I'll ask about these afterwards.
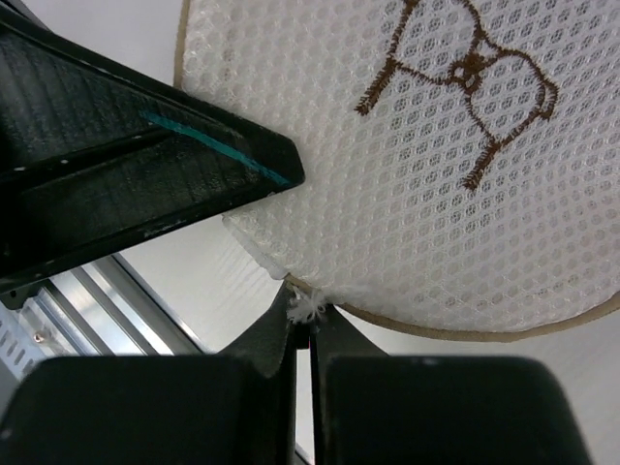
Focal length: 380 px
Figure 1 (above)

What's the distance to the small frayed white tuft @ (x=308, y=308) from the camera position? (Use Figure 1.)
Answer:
Approximately 11.1 cm
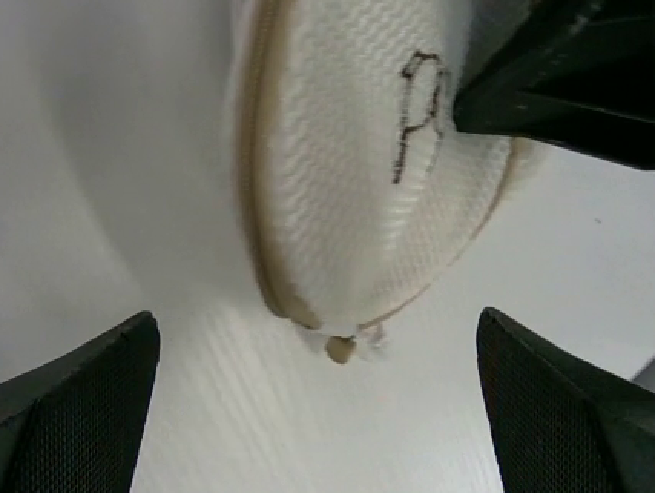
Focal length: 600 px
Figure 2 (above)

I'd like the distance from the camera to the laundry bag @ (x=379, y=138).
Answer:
Approximately 17.8 cm
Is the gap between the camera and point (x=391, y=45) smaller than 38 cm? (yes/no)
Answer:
Yes
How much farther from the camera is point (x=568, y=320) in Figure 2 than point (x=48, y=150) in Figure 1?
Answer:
21.2 cm
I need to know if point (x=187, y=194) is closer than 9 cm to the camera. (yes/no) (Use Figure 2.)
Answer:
No
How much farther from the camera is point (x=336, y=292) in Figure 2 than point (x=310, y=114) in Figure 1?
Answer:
6.3 cm
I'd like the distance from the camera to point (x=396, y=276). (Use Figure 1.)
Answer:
Approximately 12.4 cm
